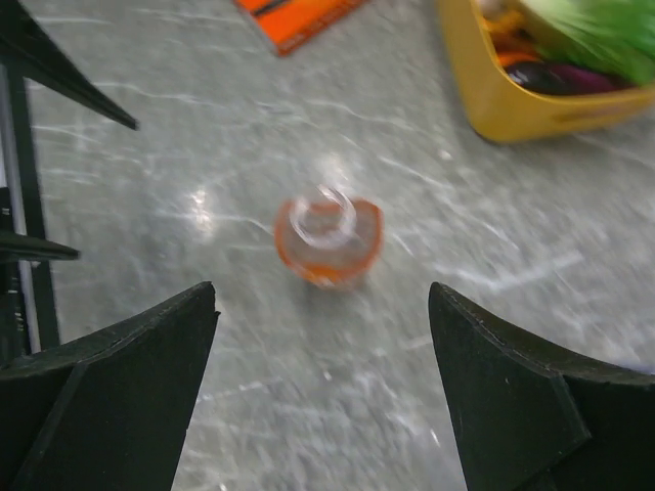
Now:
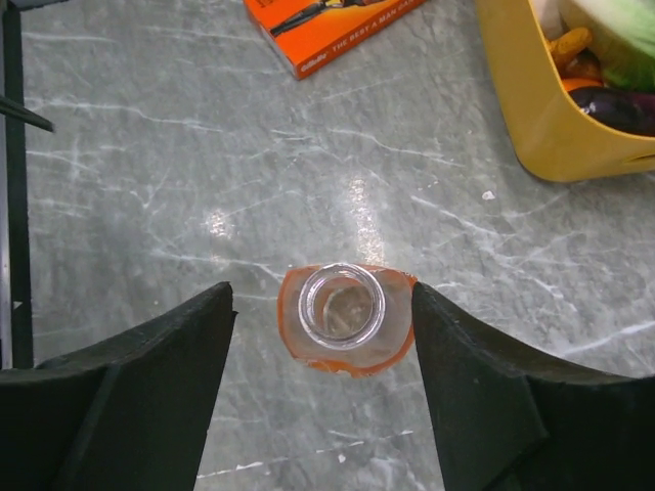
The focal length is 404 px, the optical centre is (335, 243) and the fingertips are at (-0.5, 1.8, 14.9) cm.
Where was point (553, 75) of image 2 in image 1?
[488, 50]
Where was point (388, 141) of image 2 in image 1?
[360, 111]
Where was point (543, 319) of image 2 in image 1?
[492, 257]
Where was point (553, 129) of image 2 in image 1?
[494, 96]
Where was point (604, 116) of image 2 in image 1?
[532, 84]
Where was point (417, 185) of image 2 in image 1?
[385, 148]
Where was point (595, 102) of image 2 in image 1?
[526, 73]
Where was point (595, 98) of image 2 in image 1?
[527, 70]
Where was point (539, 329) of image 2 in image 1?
[488, 265]
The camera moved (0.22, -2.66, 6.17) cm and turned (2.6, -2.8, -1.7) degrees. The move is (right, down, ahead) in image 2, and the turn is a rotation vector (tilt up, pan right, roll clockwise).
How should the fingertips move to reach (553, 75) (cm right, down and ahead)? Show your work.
In image 1: (488, 50)
Lens distortion: small
Corrected for the turn = (488, 50) rotated by (-2.6, 2.8, 1.7) degrees = (513, 73)
Shift in x = 513 - 553 = -40 px
Pixels from centre = 513 - 335 = 178 px
Depth = (focal length · move right - pixels from centre · move ahead) / shift = (404 · 0.22 - 178 · 6.17) / (-40) = (88.88 - 1098.26) / (-40) = -1009.38 / (-40) = 25.2 cm
Right of the camera ≈ 13.8 cm
Down from the camera ≈ -10.6 cm
From the fingertips = (right, down, depth) - fingertips = (13.8, -10.6, 25.2) - (-0.5, 1.8, 14.9) = (14.3, -12.4, 10.3) cm
Between the fingers? no
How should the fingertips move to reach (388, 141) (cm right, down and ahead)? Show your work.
In image 1: (360, 111)
Lens distortion: small
Corrected for the turn = (360, 111) rotated by (-2.6, 2.8, 1.7) degrees = (383, 132)
Shift in y = 132 - 141 = -9 px, too small to triangulate
Depth by eye ≈ 38.1 cm
Right of the camera = (x - centre x) · depth / focal length = (388 - 335) · 38.1 / 404 = 5.0 cm
Down from the camera = (y - centre y) · depth / focal length = (141 - 243) · 38.1 / 404 = -9.6 cm
From the fingertips = (right, down, depth) - fingertips = (5.0, -9.6, 38.1) - (-0.5, 1.8, 14.9) = (5.5, -11.4, 23.2) cm
Between the fingers? no
